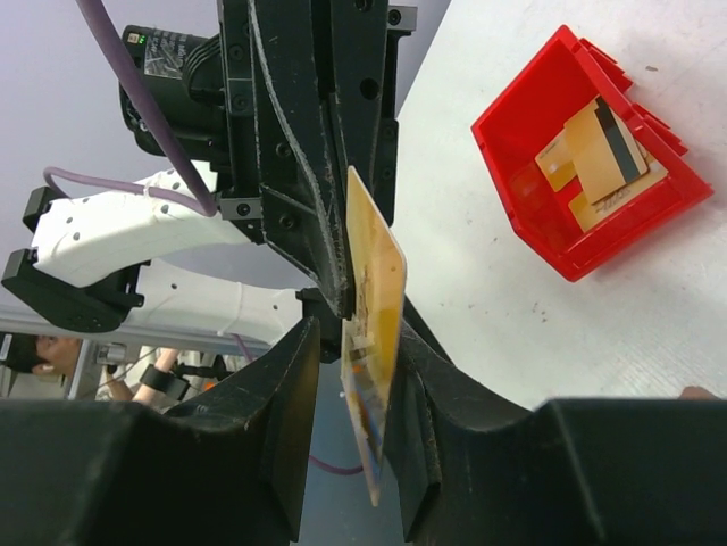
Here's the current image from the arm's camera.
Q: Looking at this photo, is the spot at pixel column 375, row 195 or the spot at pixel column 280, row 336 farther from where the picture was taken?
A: spot at pixel column 280, row 336
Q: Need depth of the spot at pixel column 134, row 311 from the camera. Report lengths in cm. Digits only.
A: 45.1
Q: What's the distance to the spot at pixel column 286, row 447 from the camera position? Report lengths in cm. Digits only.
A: 8.7
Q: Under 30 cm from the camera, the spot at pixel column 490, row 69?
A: Nope.
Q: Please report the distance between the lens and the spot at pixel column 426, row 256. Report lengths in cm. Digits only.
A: 60.3
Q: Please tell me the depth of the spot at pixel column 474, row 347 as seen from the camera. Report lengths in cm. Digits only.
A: 49.6
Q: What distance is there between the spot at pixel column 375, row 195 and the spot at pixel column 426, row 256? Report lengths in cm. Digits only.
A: 41.4
